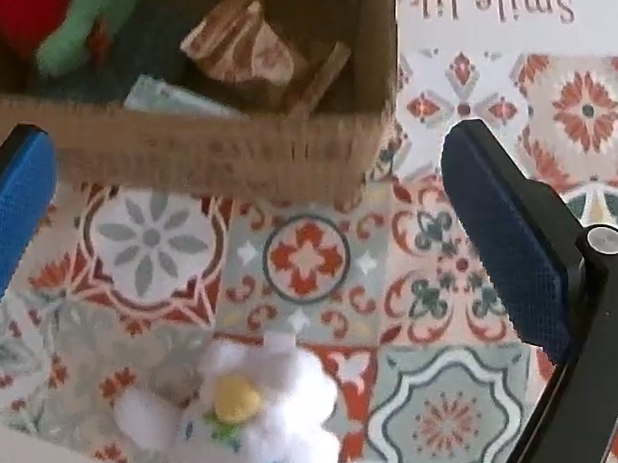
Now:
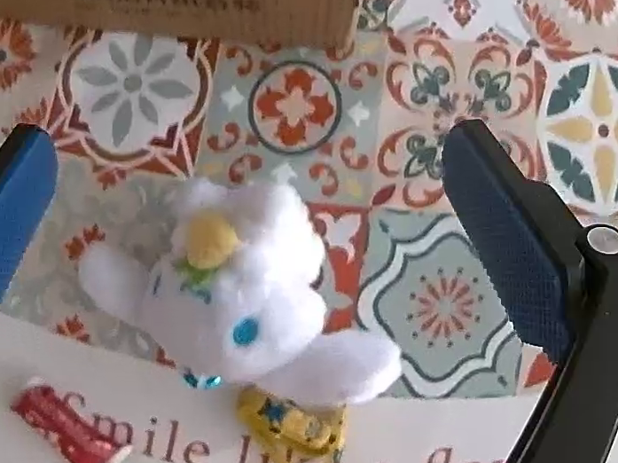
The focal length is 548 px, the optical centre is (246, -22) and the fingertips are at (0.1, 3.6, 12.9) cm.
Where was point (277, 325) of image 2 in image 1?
out of view
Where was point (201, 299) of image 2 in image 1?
[231, 447]
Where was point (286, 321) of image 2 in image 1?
out of view
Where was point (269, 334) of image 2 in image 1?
out of view
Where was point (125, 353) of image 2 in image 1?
out of view
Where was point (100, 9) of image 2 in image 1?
[116, 177]
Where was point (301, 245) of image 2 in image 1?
[317, 396]
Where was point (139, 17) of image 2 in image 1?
[154, 184]
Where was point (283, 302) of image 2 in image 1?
[302, 446]
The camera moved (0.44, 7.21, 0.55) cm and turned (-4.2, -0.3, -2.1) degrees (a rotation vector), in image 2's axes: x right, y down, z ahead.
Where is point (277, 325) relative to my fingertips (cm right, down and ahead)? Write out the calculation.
In image 1: out of view, so can't triangulate
Depth ≈ 18.1 cm
Right of the camera ≈ 1.2 cm
Down from the camera ≈ 13.4 cm
From the fingertips = (right, down, depth) - fingertips = (1.2, 13.4, 18.1) - (0.1, 3.6, 12.9) = (1.1, 9.8, 5.2) cm
Would closing now pinch that exact spot? no
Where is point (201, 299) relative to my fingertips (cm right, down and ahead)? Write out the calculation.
In image 1: (231, 447)
Lens distortion: too large to triangulate
Depth ≈ 19.2 cm
Right of the camera ≈ -1.8 cm
Down from the camera ≈ 12.9 cm
From the fingertips = (right, down, depth) - fingertips = (-1.8, 12.9, 19.2) - (0.1, 3.6, 12.9) = (-1.9, 9.3, 6.3) cm
Would closing now pinch that exact spot? no
